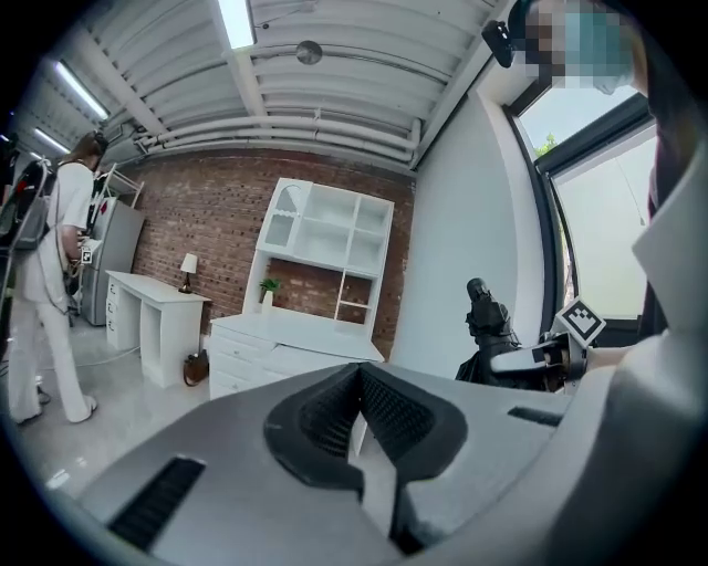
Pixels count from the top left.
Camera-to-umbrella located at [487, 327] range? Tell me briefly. Close to 22 cm.
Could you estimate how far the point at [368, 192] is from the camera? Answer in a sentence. That's 169 cm.
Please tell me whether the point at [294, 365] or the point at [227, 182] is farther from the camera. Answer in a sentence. The point at [227, 182] is more distant.
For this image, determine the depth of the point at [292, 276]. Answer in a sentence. The depth is 151 cm.
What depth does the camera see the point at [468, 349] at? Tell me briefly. 68 cm from the camera.
